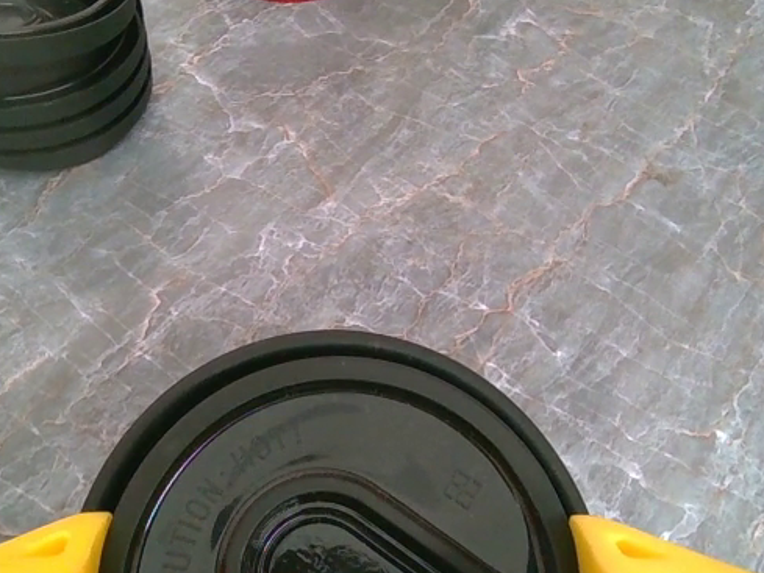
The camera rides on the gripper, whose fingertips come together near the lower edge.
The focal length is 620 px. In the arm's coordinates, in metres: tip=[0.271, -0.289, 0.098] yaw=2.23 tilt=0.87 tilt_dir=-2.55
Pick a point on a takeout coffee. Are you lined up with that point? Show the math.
Takeout coffee: pixel (339, 531)
Going straight down, the gripper lands at: (339, 556)
Error right in the picture ≈ -0.001 m
Error up in the picture ≈ 0.003 m
Picture right, in the arm's axes = (cos(yaw), sin(yaw)) = (cos(2.23), sin(2.23)) = (-0.612, 0.790)
Picture up, in the arm's axes = (-sin(yaw), cos(yaw)) = (-0.790, -0.612)
Move = error right * picture right + error up * picture up = -0.001 * (-0.612, 0.790) + 0.003 * (-0.790, -0.612) = (-0.002, -0.003) m
New position = tip + move = (0.271, -0.289) + (-0.002, -0.003) = (0.269, -0.292) m
Length of the move = sqrt((-0.002)^2 + (-0.003)^2) = 0.004 m
Lined up (within 0.02 m)? 0.004 < 0.02, so yes
